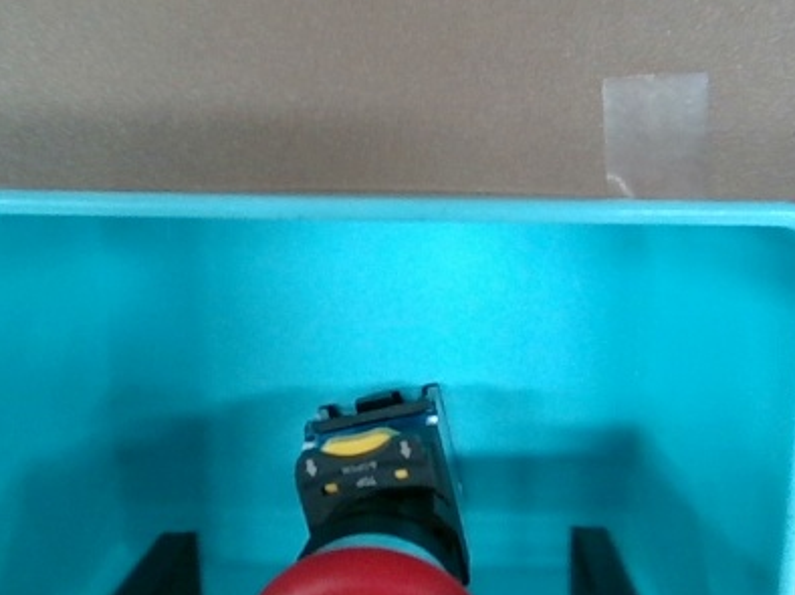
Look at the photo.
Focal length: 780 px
sideways + vertical offset from gripper axis to the yellow button at pixel (346, 446)
Use cm. A rough figure will do.

1cm to the left; 3cm up

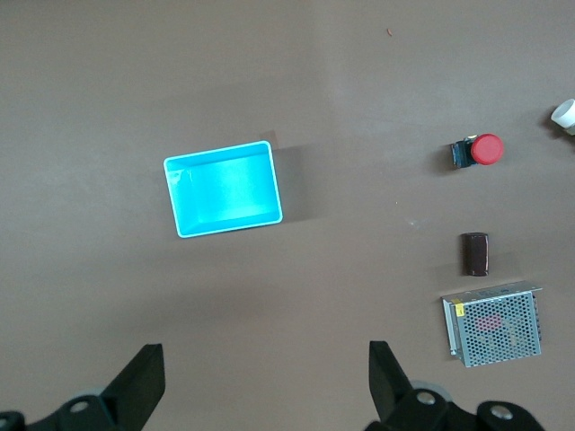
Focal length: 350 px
sideways + vertical offset from gripper axis to the red button at pixel (488, 145)
Use cm. A rough figure will do.

26cm to the right; 13cm up

